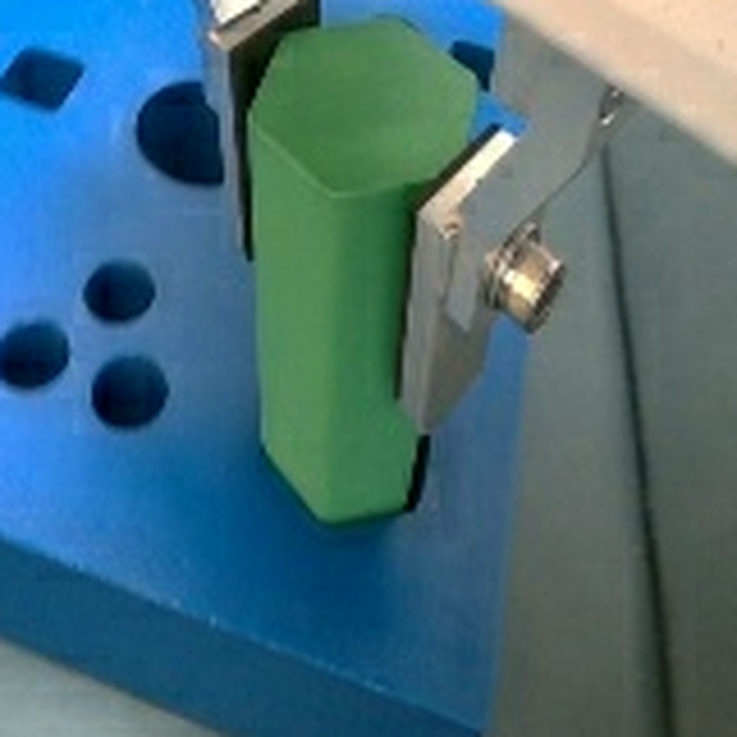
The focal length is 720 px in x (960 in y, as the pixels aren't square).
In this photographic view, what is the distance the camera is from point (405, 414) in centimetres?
14.5

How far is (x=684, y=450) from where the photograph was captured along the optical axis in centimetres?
23.5

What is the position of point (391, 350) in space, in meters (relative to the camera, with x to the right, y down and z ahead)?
(0.004, -0.002, 0.134)

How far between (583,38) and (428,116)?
4.9 cm

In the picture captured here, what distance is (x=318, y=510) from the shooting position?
158mm

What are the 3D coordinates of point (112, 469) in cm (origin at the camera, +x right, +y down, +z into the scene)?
(-5.8, 1.7, 15.8)

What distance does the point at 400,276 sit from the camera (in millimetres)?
125

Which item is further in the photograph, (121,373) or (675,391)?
(675,391)

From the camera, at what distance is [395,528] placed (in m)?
0.164

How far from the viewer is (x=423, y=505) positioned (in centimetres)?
16.8

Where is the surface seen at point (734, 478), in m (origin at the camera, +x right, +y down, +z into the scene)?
(0.109, 0.025, 0.219)

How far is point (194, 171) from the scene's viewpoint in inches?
10.11

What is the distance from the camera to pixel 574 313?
0.924 ft

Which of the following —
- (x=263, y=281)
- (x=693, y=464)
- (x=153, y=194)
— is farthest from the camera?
(x=693, y=464)

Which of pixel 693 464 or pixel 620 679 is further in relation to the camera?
pixel 693 464

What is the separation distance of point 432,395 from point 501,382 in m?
0.065

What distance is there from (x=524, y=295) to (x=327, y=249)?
3.2 cm

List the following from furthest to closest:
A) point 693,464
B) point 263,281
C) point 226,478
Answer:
point 693,464 → point 226,478 → point 263,281

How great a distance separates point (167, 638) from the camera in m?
0.155

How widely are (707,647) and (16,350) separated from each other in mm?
196

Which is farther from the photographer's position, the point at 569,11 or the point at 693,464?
the point at 693,464

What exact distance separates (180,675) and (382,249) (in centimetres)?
9.5

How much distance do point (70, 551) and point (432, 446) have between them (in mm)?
86
